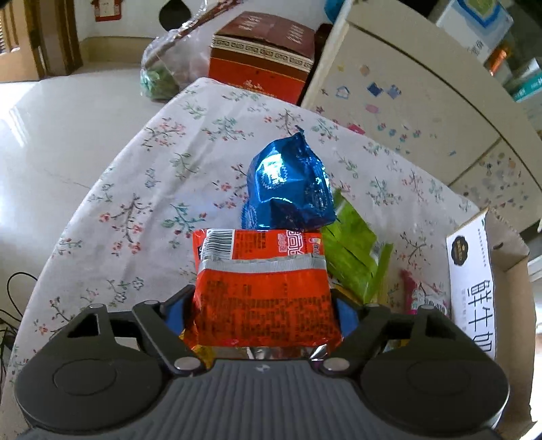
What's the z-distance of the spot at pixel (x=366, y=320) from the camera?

86 millimetres

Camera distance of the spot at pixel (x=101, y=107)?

593 millimetres

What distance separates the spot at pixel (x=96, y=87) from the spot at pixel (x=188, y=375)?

974 millimetres

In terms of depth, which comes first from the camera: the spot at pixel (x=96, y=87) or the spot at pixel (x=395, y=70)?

the spot at pixel (x=395, y=70)

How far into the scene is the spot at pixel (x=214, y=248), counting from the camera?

139 millimetres

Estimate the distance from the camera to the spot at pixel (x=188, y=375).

57 millimetres

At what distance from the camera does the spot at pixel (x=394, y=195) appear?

279 millimetres

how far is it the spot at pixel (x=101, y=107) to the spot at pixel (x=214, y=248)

768 millimetres

